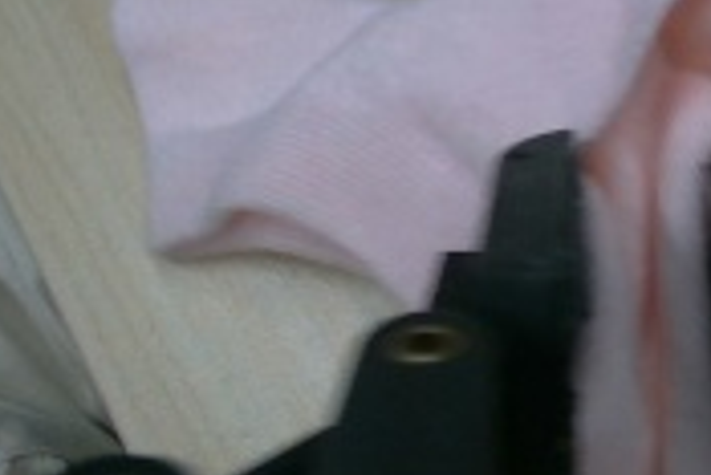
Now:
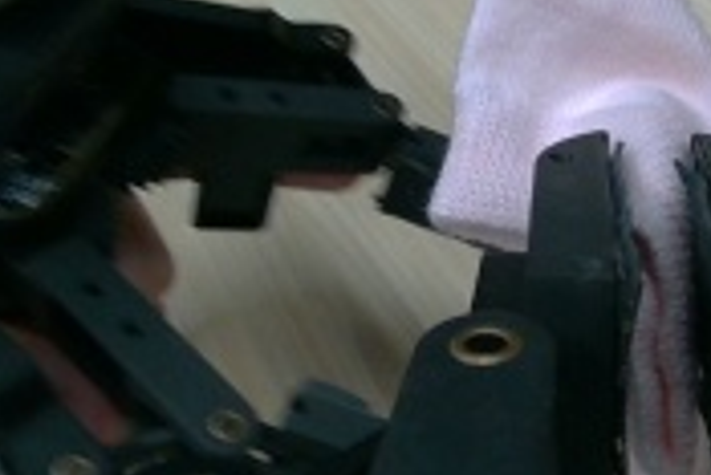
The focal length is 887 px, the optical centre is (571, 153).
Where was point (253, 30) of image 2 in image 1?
moved
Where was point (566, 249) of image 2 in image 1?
on the gripper
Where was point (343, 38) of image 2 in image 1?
moved
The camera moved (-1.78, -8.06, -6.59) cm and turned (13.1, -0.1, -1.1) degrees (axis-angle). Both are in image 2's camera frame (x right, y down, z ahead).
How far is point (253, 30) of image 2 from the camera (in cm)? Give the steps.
Match in image 1: it moved, so can't triangulate
Depth by eye ~ 19.3 cm
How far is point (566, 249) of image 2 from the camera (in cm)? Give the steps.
Match in image 1: it moves with the camera, so can't triangulate
Depth by eye ~ 7.9 cm
